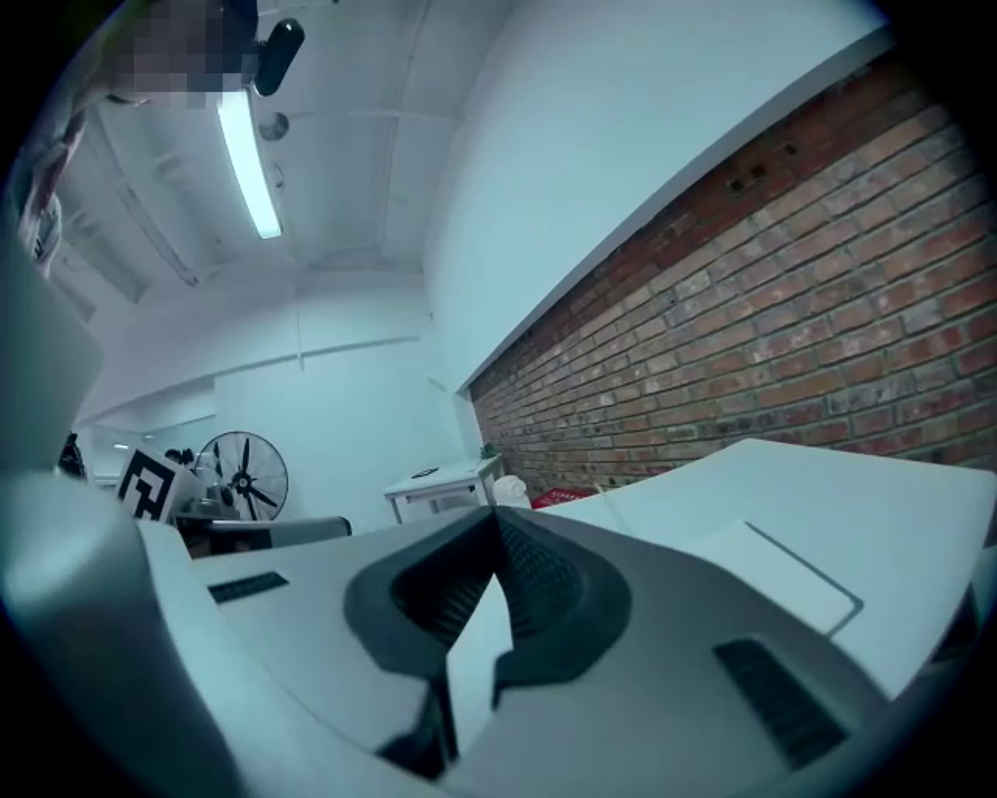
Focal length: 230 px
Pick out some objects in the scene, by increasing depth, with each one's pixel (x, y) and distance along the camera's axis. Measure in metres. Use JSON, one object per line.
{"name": "red object", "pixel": [558, 496], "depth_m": 1.164}
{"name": "white side table", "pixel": [466, 477], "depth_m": 1.368}

